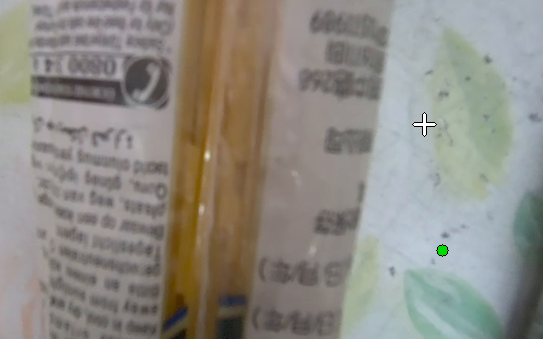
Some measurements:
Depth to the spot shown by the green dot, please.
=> about 11.5 centimetres
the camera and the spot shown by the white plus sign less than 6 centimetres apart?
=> nope
